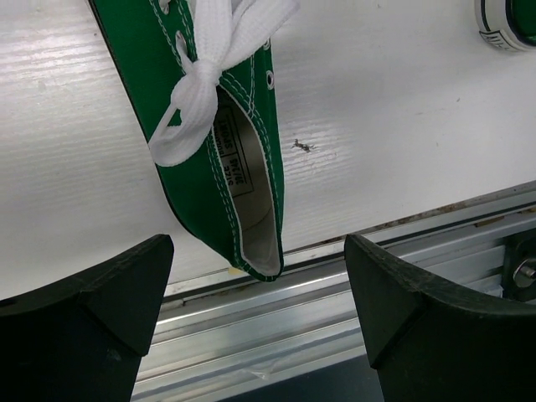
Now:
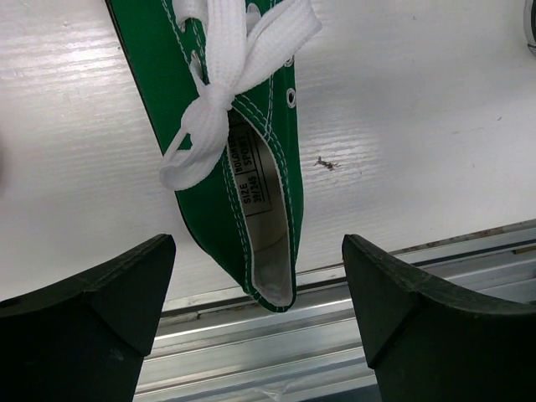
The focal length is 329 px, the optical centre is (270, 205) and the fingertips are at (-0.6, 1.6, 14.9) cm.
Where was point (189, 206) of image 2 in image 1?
[175, 188]
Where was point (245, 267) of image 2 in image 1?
[234, 241]
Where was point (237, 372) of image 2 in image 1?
[225, 355]
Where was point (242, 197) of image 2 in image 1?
[226, 177]
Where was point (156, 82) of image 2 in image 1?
[138, 65]
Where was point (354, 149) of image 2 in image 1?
[328, 131]
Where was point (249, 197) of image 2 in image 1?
[232, 179]
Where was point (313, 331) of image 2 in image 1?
[297, 309]
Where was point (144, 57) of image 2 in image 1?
[124, 40]
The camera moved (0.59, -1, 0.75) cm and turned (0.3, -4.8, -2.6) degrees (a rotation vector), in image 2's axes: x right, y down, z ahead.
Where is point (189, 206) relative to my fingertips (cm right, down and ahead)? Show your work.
Match in image 1: (175, 188)
Lens distortion: small
Without the rotation = (175, 188) rotated by (-0.3, 4.8, 2.6) degrees = (205, 186)
Parallax in y = 186 - 206 = -20 px
Pixels from centre = 186 - 205 = -19 px
Depth = (focal length * move down - pixels from centre * move ahead) / parallax = (329 * (-1) - (-19) * 0.75) / (-20) = (-329 - (-14.25)) / (-20) = -314.75 / (-20) = 15.7 cm
Right of the camera = (x - centre x) * depth / focal length = (189 - 270) * 15.7 / 329 = -3.9 cm
Down from the camera = (y - centre y) * depth / focal length = (206 - 205) * 15.7 / 329 = 0.0 cm
Offset = (right, down, depth) - fingertips = (-3.9, 0.0, 15.7) - (-0.6, 1.6, 14.9) = (-3.3, -1.6, 0.8) cm
Is that point where the fingertips would close? no
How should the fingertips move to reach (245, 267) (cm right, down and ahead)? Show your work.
Match in image 1: (234, 241)
Lens distortion: small
Without the rotation = (234, 241) rotated by (-0.3, 4.8, 2.6) degrees = (260, 241)
Parallax in y = 241 - 267 = -26 px
Pixels from centre = 241 - 205 = 36 px
Depth = (focal length * move down - pixels from centre * move ahead) / parallax = (329 * (-1) - 36 * 0.75) / (-26) = (-329 - 27) / (-26) = -356 / (-26) = 13.7 cm
Right of the camera = (x - centre x) * depth / focal length = (245 - 270) * 13.7 / 329 = -1.0 cm
Down from the camera = (y - centre y) * depth / focal length = (267 - 205) * 13.7 / 329 = 2.6 cm
Offset = (right, down, depth) - fingertips = (-1.0, 2.6, 13.7) - (-0.6, 1.6, 14.9) = (-0.4, 1.0, -1.2) cm
Is that point where the fingertips would close? yes
